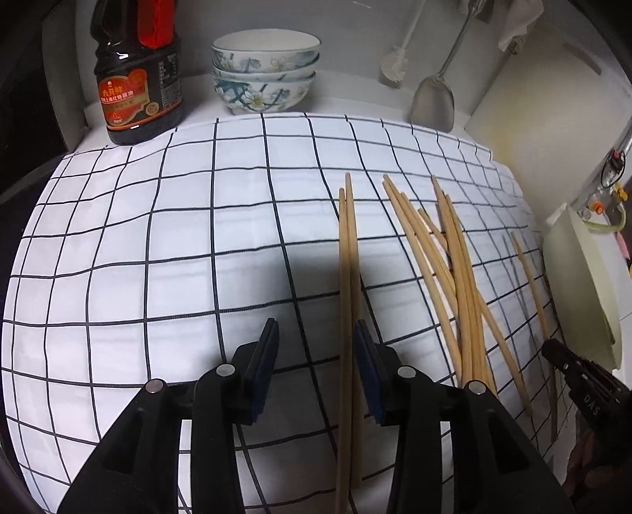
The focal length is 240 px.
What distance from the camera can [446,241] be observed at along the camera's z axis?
0.199 meters

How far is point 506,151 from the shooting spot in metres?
0.342

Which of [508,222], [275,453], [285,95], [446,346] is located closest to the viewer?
[275,453]

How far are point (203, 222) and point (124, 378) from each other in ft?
0.386

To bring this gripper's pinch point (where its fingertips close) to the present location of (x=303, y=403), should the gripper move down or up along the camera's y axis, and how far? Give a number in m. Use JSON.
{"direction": "down", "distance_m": 0.040}

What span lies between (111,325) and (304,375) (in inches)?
4.87

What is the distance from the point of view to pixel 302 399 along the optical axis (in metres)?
0.117

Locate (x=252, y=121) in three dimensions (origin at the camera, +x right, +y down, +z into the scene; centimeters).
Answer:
(-6.2, -14.2, 20.6)

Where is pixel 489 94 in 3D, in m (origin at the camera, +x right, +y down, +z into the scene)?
(0.376, -0.367, 0.322)

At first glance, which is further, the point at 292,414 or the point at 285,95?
the point at 285,95

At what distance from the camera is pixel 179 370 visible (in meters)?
0.109

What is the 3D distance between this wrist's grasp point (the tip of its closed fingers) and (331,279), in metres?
0.038

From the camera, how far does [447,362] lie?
0.145 m

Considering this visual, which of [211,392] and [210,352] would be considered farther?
[210,352]

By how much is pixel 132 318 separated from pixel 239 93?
0.219m

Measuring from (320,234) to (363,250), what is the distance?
0.034 m

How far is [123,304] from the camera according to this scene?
115 mm

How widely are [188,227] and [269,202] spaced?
0.207 feet

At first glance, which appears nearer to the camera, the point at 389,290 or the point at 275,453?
the point at 275,453

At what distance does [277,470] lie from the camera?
9.2cm

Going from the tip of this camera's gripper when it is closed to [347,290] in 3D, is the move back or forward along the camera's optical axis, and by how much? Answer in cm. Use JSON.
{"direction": "forward", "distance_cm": 2.5}

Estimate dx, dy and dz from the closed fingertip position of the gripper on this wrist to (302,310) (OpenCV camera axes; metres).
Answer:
(-0.008, -0.007, 0.013)

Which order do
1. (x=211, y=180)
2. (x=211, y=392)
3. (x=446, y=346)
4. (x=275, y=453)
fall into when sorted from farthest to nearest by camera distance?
(x=211, y=180)
(x=446, y=346)
(x=275, y=453)
(x=211, y=392)

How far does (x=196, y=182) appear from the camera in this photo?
169mm

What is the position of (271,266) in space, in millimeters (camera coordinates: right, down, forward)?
(-28, 1, 153)

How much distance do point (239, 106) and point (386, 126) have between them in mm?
172

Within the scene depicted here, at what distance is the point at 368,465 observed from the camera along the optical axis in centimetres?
10.1
